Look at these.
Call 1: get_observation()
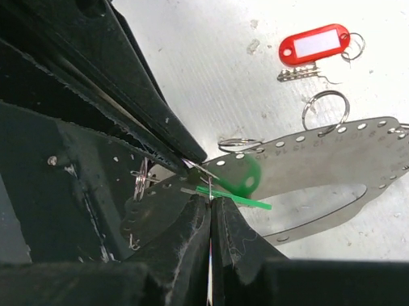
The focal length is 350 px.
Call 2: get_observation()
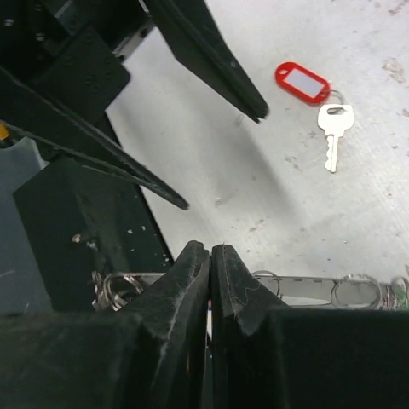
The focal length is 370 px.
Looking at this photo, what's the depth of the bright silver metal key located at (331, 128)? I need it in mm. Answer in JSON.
{"answer_mm": 284}

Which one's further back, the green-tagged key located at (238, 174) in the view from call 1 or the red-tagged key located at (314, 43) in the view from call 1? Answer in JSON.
{"answer": "red-tagged key"}

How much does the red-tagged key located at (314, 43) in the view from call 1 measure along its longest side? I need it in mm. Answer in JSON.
{"answer_mm": 50}

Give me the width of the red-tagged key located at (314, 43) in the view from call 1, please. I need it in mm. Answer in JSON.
{"answer_mm": 22}

